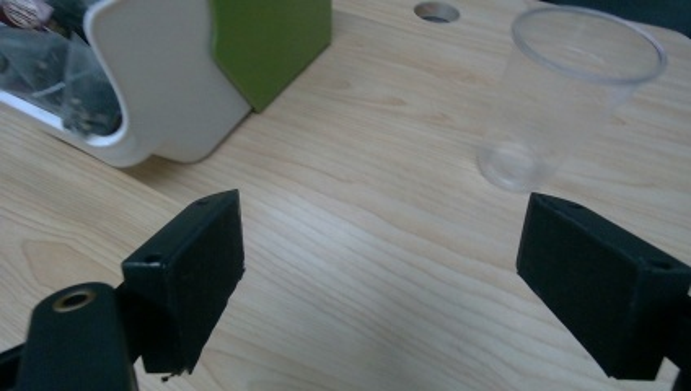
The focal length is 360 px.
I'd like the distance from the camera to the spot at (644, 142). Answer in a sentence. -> From where the picture was taken, the spot at (644, 142) is about 10.4 in away.
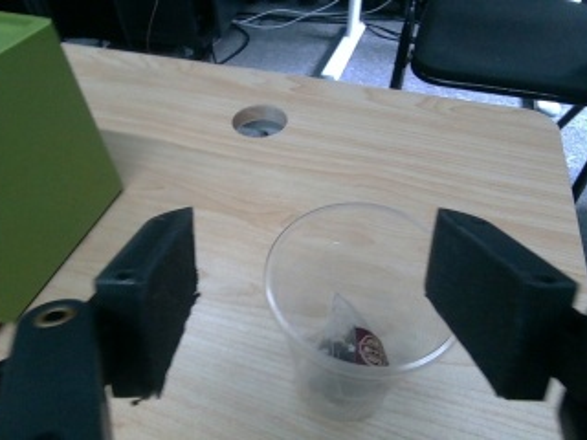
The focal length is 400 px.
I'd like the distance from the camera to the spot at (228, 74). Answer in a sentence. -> From where the picture was taken, the spot at (228, 74) is about 16.3 in away.
